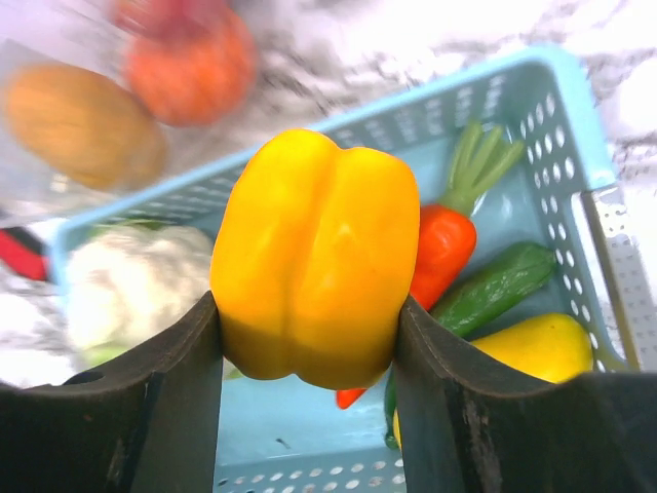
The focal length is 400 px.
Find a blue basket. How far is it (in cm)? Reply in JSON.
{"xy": [285, 439], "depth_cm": 29.6}
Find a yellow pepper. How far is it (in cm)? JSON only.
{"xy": [313, 256], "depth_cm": 11.2}
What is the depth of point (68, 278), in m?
0.23
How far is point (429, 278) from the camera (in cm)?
22.8
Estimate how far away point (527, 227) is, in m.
0.24
